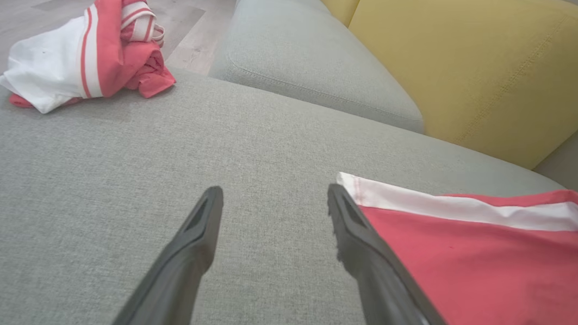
> What's the distance from my viewpoint to the surface at (560, 139)? In centimeters, please.
67.9 centimetres.
> Is the surface at (530, 21) less than 30 centimetres away from where the picture was taken? (Y/N)
N.
> Does the surface at (210, 292) lie beyond 34 centimetres of the camera? (Y/N)
N.
